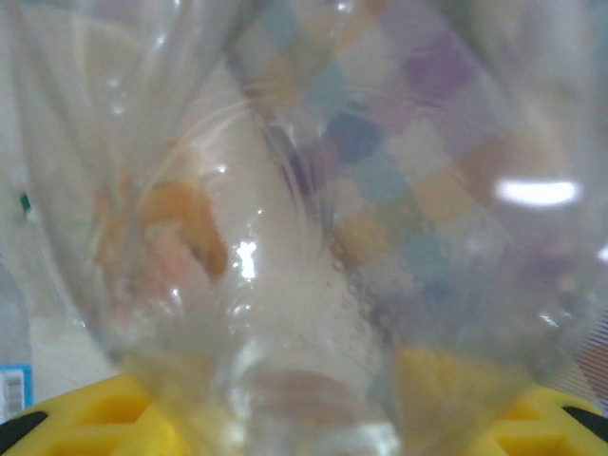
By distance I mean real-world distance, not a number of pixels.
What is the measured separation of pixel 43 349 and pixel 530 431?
0.397 m

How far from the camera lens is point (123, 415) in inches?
2.81

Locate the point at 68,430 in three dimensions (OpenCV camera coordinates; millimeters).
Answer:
(-36, 31, 58)

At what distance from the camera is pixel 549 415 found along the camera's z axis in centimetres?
6.0

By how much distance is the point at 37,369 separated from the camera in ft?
1.079

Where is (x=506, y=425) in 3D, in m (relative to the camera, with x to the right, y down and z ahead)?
(0.033, 0.031, 0.059)

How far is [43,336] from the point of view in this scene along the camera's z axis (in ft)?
1.120

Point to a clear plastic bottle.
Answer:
[313, 238]

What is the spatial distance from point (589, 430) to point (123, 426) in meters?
0.072

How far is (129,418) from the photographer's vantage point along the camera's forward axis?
0.234ft

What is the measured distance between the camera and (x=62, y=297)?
365 millimetres

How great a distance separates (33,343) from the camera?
13.18 inches

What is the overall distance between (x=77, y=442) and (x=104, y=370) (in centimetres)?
36.1

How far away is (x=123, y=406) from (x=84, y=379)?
1.125 ft

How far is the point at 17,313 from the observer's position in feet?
1.103
